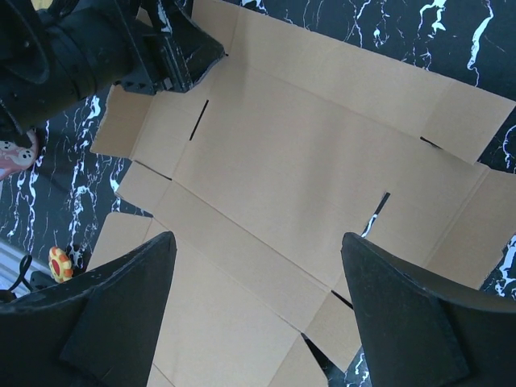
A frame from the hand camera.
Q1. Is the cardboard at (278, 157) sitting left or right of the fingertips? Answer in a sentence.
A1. Aligning the TCP with the cardboard at (278, 157) requires a shift to the right.

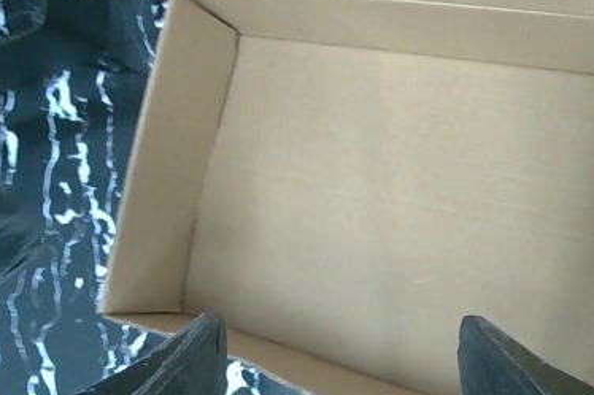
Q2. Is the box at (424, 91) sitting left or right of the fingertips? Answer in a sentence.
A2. Aligning the TCP with the box at (424, 91) requires a shift to the right.

